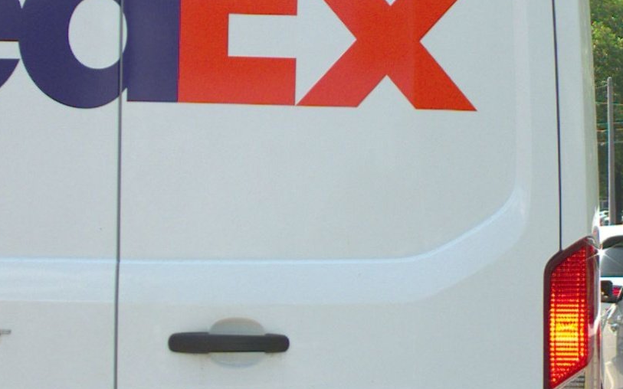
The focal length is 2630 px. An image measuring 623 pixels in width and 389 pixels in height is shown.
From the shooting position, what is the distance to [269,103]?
5231 mm

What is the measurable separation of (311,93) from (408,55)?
21 cm

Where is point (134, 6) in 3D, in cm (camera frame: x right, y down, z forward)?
(-35, -37, 523)

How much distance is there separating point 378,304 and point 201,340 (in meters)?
0.35

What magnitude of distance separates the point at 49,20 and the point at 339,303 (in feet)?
2.62

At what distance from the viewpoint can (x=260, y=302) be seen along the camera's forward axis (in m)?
5.16

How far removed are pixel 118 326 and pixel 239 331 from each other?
0.24m

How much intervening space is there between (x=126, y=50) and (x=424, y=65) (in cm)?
60

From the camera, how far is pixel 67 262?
17.0 feet

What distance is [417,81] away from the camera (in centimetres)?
522

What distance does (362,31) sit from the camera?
5.20 meters

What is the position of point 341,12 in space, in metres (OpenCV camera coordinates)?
(0.06, -0.36, 5.23)

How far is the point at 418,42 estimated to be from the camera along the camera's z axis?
5.23 m

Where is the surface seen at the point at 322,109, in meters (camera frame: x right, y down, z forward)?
(0.02, -0.17, 5.18)

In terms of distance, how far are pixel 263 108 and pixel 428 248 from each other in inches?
16.8

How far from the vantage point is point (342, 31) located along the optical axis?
17.0ft

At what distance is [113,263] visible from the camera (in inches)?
208

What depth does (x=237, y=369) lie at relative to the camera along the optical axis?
16.7 feet
